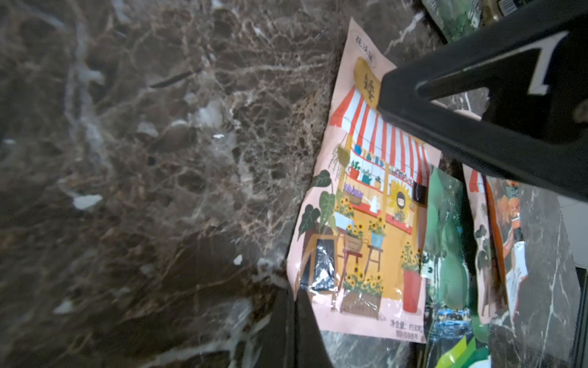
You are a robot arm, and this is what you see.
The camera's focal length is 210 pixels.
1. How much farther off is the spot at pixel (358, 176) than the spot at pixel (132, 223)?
5.3 cm
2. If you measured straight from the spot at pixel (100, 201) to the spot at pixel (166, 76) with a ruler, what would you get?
5.1 cm
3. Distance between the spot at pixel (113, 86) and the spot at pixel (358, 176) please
12.2 cm
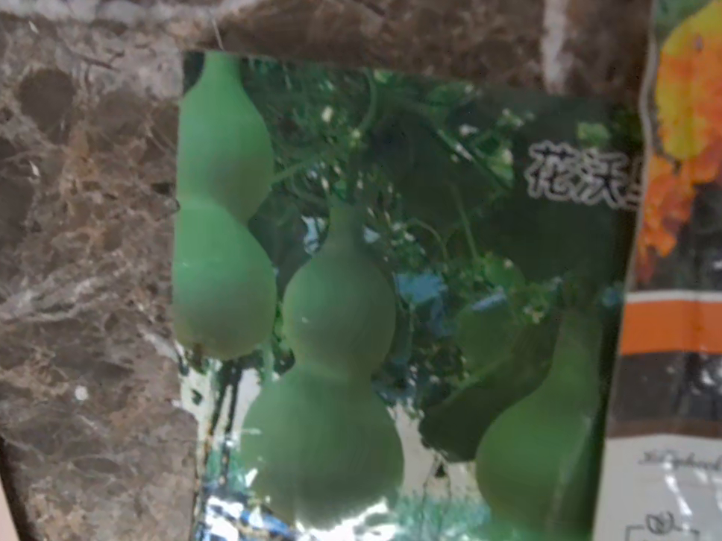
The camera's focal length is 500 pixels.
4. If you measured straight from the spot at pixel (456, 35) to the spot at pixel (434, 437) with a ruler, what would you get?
7.8 cm
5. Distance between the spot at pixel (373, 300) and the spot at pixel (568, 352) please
4.2 cm
